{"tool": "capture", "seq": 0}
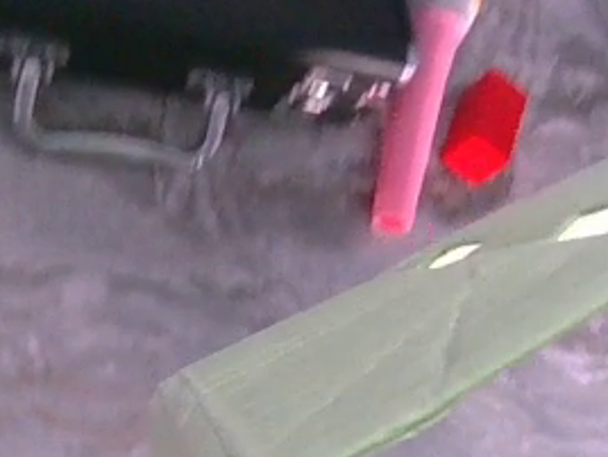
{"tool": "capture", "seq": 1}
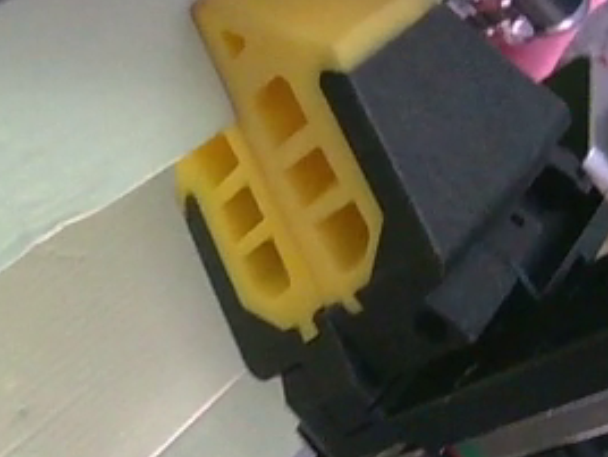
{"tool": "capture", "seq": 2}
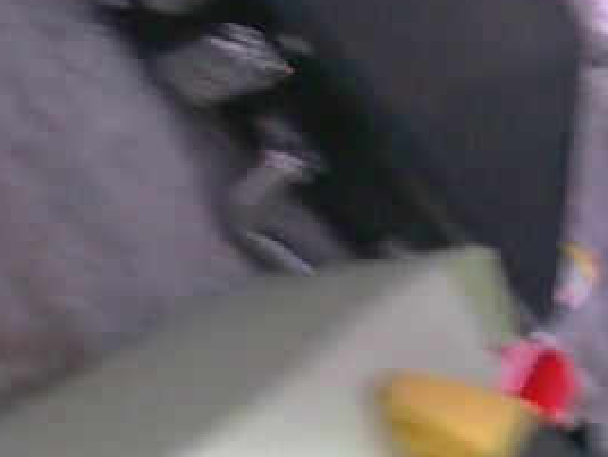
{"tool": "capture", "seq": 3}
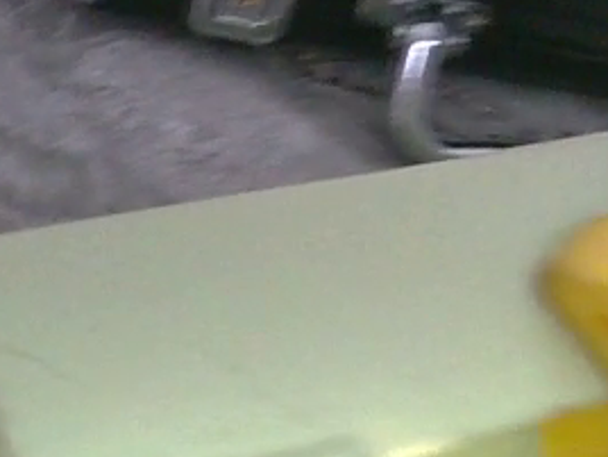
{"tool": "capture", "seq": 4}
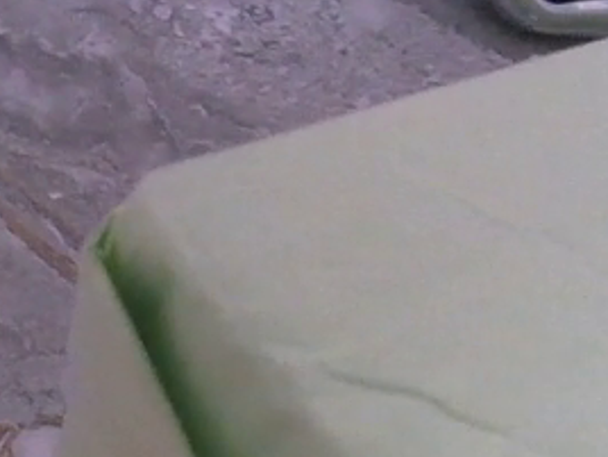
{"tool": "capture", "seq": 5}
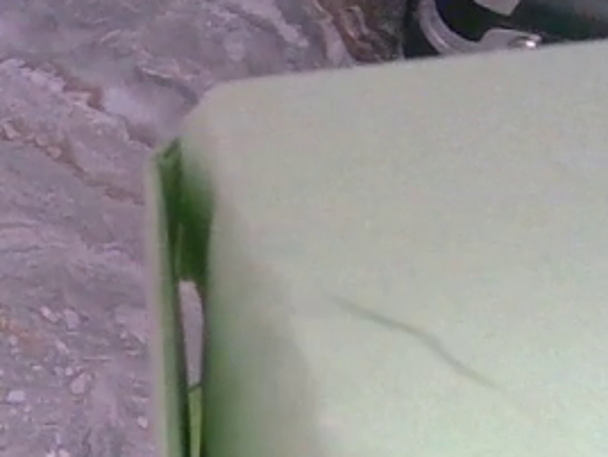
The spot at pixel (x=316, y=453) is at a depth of 6.4 centimeters.
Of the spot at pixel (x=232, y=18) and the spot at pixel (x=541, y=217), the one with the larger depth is the spot at pixel (x=232, y=18).
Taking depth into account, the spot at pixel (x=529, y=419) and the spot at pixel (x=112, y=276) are 17.5 centimeters apart.
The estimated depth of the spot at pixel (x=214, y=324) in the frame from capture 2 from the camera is 30.5 centimeters.
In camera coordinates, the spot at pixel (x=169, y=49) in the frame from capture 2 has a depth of 32.8 centimeters.
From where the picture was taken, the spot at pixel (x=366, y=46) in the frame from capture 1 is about 14.8 centimeters away.
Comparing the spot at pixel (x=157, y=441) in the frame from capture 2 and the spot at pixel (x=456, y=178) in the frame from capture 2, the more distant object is the spot at pixel (x=456, y=178) in the frame from capture 2.
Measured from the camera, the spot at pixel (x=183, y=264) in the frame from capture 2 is 34.4 centimeters away.
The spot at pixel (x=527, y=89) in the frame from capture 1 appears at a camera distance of 17.1 centimeters.
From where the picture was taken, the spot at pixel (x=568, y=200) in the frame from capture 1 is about 18.0 centimeters away.
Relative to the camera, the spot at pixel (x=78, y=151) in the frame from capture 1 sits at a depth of 13.7 centimeters.
